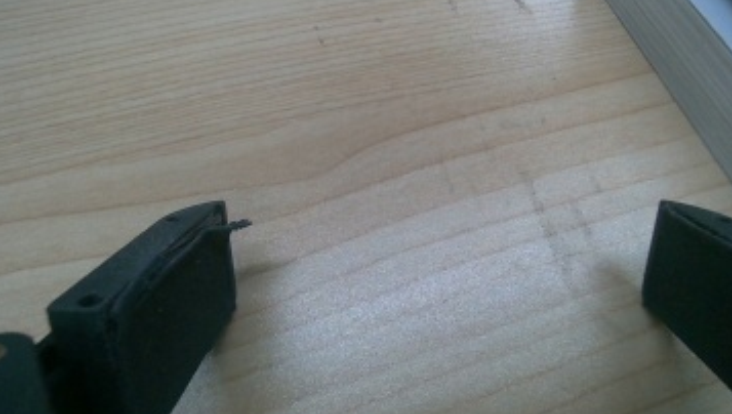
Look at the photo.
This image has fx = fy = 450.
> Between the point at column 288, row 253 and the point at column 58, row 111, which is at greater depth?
point at column 58, row 111
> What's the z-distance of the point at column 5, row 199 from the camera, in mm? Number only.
117
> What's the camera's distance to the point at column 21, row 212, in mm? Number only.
115
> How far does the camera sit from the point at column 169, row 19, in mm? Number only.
142
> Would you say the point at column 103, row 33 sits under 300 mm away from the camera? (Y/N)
Y
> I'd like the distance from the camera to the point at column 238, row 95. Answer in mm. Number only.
127
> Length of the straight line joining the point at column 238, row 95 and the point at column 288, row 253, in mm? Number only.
51
